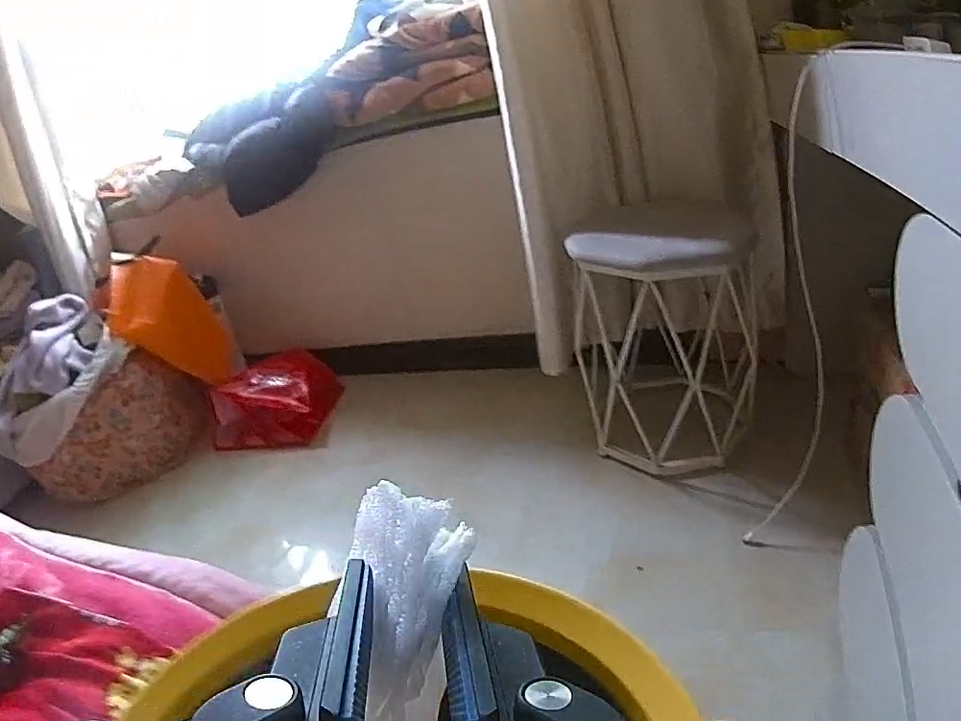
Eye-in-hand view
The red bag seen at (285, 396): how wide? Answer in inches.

14.1 inches

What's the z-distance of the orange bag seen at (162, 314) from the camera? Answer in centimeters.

144.2 centimeters

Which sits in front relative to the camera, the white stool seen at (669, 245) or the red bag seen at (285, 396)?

The white stool

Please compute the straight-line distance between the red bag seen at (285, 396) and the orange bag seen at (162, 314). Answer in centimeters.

40.2 centimeters

